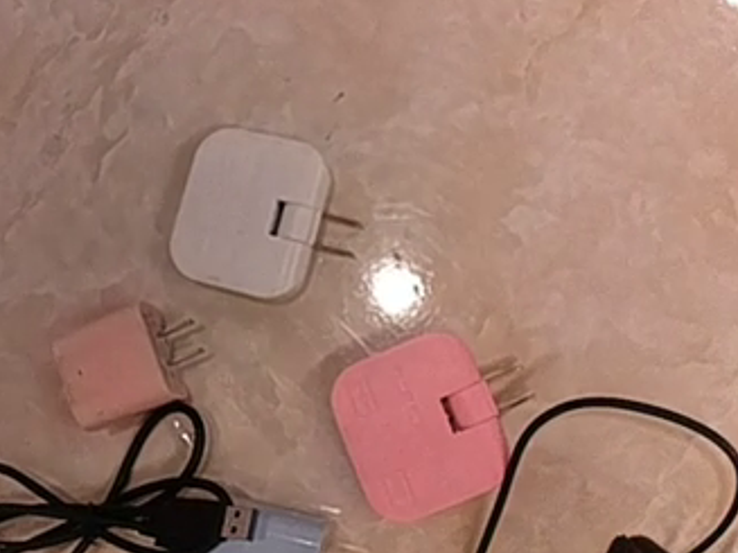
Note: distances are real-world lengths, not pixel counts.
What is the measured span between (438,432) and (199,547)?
0.100 metres

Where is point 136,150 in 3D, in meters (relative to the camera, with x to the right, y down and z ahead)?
(-0.104, -0.056, 0.343)

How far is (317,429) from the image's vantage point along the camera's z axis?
1.043 ft

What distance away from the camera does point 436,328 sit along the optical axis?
1.042 ft

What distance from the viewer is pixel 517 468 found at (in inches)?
11.51

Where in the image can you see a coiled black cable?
(68, 515)

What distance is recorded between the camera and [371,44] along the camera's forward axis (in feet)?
1.104

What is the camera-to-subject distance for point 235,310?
32.8 cm

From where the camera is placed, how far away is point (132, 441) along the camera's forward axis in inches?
12.82

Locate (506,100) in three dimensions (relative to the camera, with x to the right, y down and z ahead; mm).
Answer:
(59, -72, 326)

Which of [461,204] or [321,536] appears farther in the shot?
[461,204]

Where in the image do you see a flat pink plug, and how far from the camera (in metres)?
(418, 425), 0.298 metres

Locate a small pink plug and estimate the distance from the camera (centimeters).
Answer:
(113,362), 30.4 centimeters

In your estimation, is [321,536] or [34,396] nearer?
[321,536]

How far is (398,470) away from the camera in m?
0.297

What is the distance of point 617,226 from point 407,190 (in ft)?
0.288

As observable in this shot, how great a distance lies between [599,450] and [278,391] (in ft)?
0.430

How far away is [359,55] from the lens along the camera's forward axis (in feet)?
1.104

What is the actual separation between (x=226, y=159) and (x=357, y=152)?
5.5cm

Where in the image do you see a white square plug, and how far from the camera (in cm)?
(249, 211), 31.7 cm
